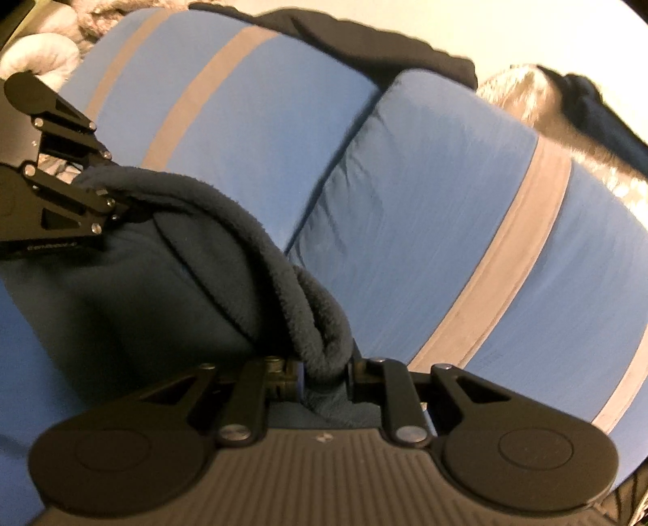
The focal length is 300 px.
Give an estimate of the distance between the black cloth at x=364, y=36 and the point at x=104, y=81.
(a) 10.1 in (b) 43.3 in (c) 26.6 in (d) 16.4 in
(d)
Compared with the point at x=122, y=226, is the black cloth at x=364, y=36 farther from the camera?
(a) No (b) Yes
(b)
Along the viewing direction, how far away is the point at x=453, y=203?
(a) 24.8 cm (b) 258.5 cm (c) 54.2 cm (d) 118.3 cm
(a)
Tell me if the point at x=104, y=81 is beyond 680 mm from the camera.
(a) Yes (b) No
(b)
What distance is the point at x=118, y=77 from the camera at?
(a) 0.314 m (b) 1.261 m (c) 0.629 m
(a)
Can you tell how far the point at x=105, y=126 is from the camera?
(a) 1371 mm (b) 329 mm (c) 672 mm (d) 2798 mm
(b)
